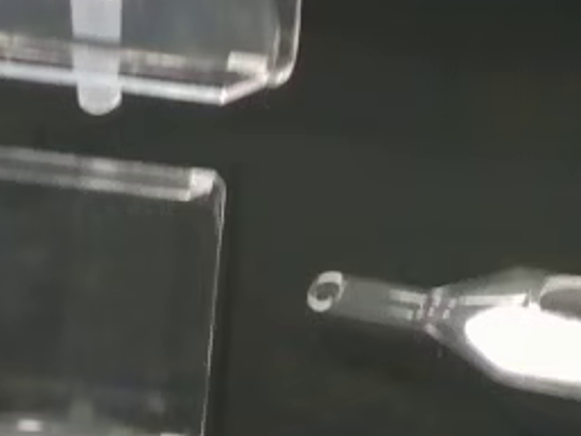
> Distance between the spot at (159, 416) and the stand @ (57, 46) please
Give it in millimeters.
182 mm
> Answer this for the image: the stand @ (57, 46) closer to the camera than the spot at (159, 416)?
yes
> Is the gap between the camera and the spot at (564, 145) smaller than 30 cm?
no
